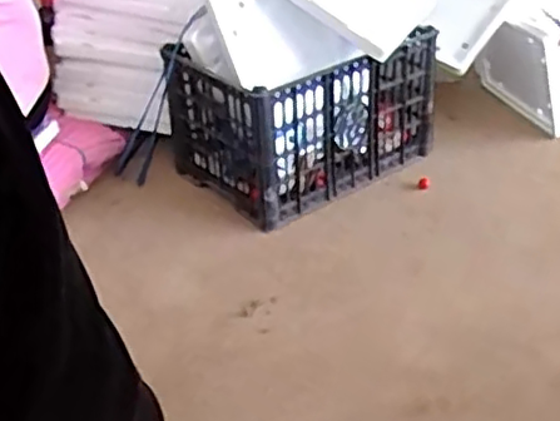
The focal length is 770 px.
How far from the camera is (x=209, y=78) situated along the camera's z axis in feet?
4.77

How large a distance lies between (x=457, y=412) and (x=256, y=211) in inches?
23.03

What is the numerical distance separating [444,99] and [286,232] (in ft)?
2.40

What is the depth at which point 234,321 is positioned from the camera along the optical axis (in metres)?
1.26

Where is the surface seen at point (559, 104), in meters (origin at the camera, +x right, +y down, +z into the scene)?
(0.676, -0.256, 1.837)

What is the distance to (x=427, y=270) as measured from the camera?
1.34m

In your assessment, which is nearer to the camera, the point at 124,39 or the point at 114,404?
the point at 114,404

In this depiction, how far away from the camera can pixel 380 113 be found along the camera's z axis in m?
1.63

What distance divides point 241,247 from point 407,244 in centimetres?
31.7

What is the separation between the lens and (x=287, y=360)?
1.19 m

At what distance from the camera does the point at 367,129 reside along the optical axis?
5.216 ft

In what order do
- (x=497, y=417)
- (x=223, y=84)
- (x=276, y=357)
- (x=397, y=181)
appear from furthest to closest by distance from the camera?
(x=397, y=181) > (x=223, y=84) > (x=276, y=357) > (x=497, y=417)

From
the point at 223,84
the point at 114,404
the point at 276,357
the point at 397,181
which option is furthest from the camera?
the point at 397,181

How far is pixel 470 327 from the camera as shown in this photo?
1209 mm

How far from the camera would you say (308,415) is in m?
1.09

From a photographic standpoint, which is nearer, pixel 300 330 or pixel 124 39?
pixel 300 330

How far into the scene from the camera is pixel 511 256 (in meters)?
1.43

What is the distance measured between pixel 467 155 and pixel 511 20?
0.32 metres

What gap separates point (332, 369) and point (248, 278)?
0.892 ft

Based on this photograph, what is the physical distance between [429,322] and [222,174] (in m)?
0.57

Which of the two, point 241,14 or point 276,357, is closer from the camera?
point 276,357

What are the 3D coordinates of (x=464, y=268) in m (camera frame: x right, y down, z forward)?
(0.329, 0.104, 1.358)

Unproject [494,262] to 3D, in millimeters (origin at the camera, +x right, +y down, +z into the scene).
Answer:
(394, 95, 1396)
